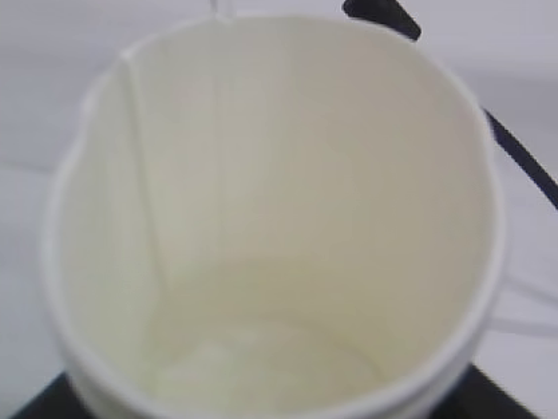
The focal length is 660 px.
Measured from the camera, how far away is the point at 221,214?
0.134 meters

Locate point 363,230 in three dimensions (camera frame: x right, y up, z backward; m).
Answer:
(0.017, -0.004, -0.132)

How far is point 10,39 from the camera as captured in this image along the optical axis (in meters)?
0.378

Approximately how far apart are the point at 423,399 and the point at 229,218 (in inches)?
2.10

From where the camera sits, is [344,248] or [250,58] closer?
[250,58]

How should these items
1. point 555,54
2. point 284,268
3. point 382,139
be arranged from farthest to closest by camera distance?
1. point 555,54
2. point 284,268
3. point 382,139

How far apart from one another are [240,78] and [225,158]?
1.7 centimetres

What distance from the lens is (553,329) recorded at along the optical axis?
252mm

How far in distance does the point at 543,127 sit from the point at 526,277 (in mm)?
110

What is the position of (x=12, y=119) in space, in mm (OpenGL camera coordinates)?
(-132, 44, -323)

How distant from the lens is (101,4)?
1.356 ft

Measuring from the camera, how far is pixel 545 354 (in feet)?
0.798

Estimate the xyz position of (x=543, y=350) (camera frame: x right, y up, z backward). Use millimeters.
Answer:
(96, -51, -245)

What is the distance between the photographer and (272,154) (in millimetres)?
127

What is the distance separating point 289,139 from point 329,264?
3.2cm

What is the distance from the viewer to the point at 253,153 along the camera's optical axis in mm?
126

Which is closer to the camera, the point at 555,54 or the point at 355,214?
the point at 355,214

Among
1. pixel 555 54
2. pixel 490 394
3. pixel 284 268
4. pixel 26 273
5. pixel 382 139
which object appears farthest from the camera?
pixel 555 54

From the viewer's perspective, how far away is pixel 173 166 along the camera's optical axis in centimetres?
12.0

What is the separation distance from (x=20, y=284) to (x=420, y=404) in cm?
18.9

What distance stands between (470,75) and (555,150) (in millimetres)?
70

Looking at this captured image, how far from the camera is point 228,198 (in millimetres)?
132

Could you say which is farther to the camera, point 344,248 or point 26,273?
point 26,273
